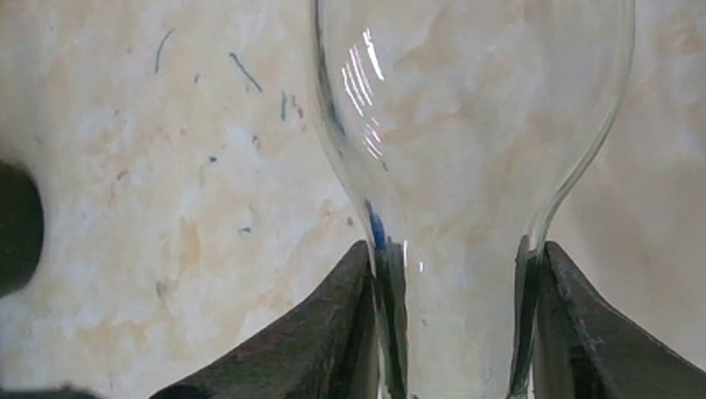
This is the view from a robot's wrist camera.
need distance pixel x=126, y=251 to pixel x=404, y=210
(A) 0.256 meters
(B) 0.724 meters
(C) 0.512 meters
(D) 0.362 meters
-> A
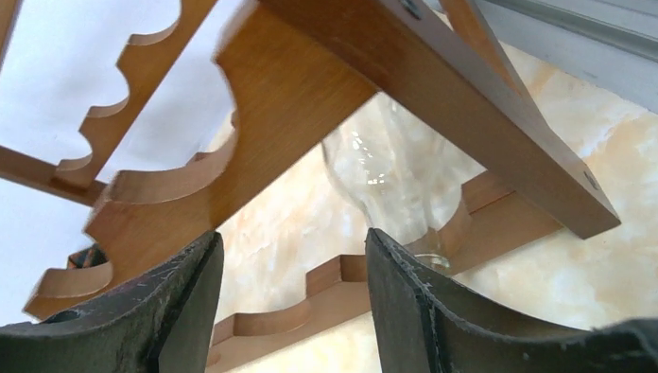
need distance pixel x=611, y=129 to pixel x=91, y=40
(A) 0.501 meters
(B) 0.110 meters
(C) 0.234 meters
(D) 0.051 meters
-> A
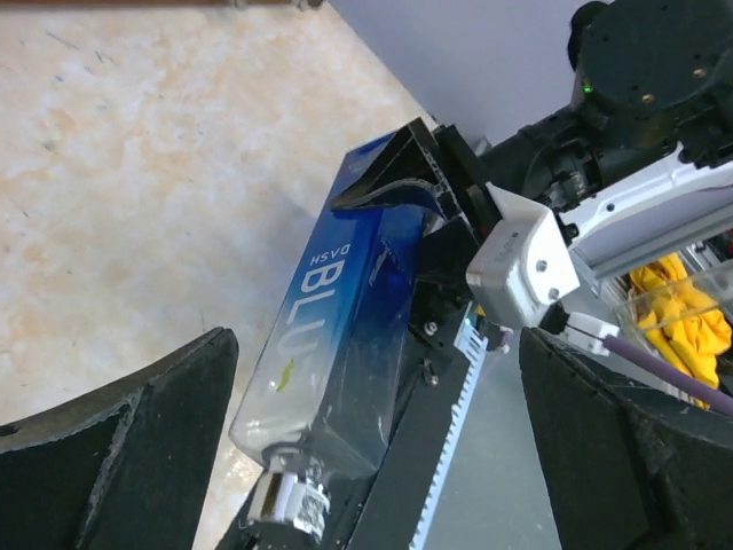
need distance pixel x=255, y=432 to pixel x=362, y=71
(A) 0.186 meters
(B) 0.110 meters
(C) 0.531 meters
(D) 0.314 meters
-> C
